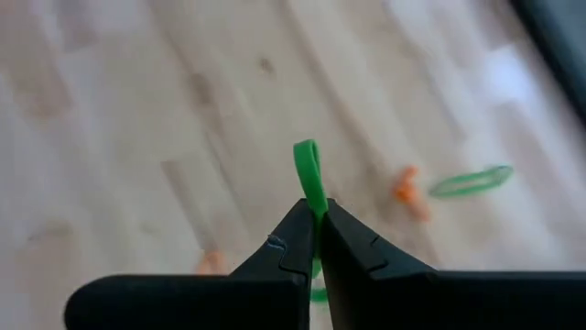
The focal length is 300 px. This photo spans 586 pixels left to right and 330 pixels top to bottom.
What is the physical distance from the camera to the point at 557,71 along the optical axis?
12.40 inches

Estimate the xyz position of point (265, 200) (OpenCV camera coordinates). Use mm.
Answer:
(-23, 33, 269)

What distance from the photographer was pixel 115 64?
27.0cm

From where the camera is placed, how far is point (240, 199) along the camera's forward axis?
26.7 cm

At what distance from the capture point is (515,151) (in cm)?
30.3

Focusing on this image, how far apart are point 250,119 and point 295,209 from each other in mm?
196

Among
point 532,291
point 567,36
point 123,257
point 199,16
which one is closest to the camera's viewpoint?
point 532,291

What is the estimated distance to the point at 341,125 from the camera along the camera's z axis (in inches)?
11.28

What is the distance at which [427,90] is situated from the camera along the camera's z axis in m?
0.30

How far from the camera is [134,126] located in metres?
0.27

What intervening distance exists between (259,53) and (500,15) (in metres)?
0.27

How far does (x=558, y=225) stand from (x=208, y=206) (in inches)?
13.59

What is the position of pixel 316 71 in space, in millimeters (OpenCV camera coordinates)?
(25, -90, 291)

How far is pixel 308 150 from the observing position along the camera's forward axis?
9.9cm

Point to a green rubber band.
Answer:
(309, 174)

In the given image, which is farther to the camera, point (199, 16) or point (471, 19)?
point (471, 19)

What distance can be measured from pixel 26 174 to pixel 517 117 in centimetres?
46.9

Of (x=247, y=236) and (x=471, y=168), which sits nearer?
(x=247, y=236)
